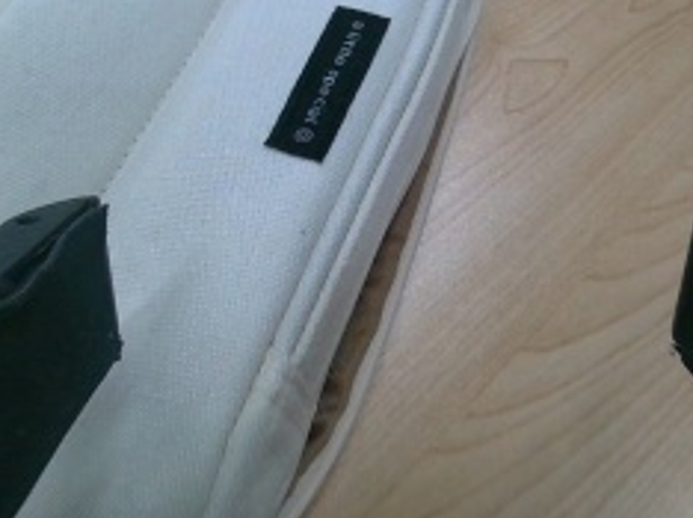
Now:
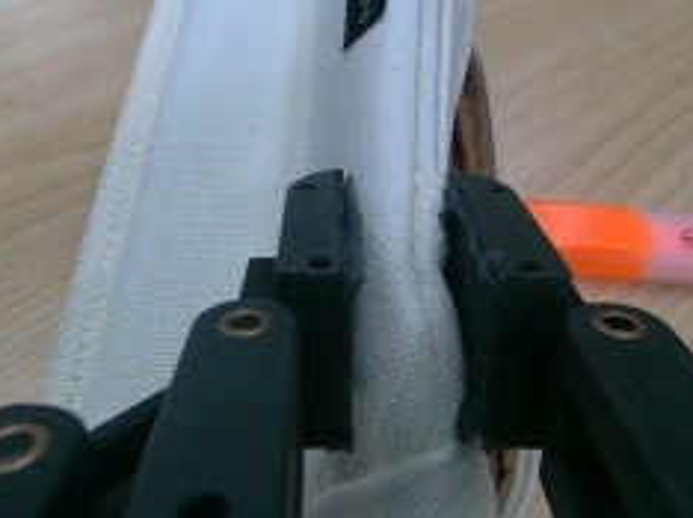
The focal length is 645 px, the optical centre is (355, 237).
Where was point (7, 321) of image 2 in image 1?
out of view
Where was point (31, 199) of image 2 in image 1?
out of view
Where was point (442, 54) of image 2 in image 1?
moved
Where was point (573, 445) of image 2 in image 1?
on the gripper
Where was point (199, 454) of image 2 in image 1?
on the gripper
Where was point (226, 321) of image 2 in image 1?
on the gripper
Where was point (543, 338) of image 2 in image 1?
on the gripper
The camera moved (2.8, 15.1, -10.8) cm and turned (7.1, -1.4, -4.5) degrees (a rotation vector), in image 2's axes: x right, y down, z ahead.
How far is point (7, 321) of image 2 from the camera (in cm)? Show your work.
Same point in image 1: out of view, so can't triangulate
Depth ≈ 17.2 cm
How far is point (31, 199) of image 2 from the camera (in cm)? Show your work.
Same point in image 1: out of view, so can't triangulate
Depth ≈ 19.1 cm
